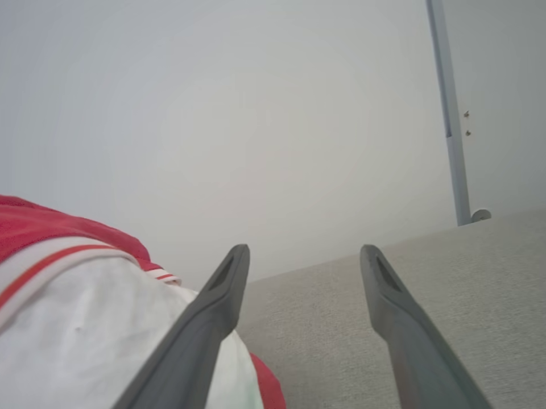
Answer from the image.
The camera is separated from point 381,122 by 18.9 inches.
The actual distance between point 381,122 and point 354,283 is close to 11.6 inches.
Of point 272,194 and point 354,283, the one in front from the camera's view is point 354,283.
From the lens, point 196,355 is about 2.7 inches away.
